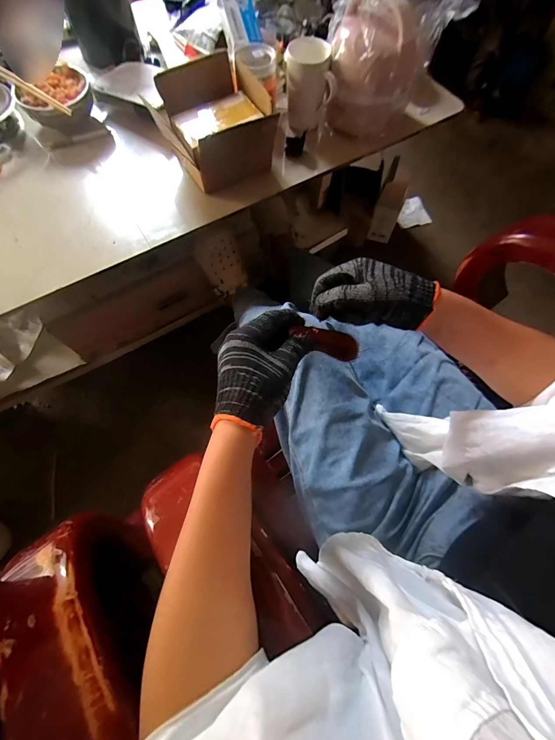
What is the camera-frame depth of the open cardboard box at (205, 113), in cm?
59.5
